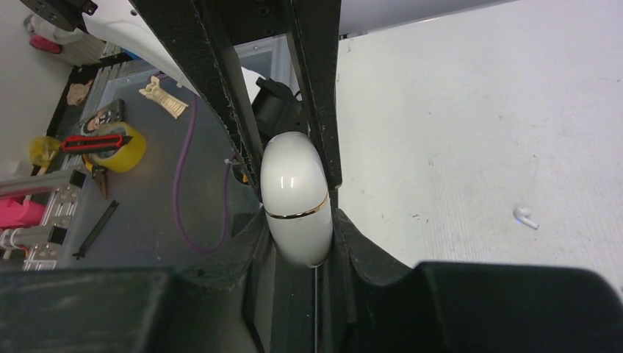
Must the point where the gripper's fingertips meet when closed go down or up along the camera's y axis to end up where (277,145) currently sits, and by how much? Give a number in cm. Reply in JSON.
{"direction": "up", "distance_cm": 2.9}

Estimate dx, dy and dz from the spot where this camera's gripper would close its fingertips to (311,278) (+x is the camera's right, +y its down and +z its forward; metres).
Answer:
(0.006, 0.125, 0.296)

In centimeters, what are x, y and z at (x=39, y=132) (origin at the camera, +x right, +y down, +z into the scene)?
(-181.6, -29.1, 211.8)

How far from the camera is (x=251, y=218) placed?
50.8cm

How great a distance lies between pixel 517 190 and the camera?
411 mm

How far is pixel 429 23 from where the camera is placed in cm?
57.5

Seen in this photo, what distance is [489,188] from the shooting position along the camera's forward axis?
1.385 ft

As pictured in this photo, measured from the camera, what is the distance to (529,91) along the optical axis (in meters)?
0.463

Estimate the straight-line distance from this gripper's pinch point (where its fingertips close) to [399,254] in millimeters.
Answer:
311

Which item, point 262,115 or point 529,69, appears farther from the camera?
point 529,69

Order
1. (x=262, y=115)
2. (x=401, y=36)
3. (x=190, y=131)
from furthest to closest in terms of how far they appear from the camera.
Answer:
(x=190, y=131) > (x=401, y=36) > (x=262, y=115)

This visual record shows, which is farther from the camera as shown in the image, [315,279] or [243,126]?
[315,279]

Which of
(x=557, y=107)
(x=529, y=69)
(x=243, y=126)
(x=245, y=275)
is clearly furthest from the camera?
(x=529, y=69)

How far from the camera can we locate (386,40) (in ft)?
1.929

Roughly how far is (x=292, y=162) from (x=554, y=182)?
1.430ft

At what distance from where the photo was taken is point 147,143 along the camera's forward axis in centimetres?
65.9

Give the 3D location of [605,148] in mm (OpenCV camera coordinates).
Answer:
(376, -35, 401)

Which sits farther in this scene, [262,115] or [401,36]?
[401,36]

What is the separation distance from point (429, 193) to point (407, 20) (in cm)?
37.3

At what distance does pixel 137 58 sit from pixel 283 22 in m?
0.806

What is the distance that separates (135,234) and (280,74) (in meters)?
0.402

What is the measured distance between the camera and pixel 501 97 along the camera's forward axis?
1.546 ft

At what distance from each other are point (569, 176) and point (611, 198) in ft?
0.153

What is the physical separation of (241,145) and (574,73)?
0.544m

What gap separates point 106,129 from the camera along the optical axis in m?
0.654

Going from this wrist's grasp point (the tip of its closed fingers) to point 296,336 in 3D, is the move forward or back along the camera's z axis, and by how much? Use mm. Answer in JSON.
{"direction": "forward", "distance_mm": 267}

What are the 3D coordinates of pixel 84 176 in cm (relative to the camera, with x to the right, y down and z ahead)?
(-47.8, 0.2, 67.2)
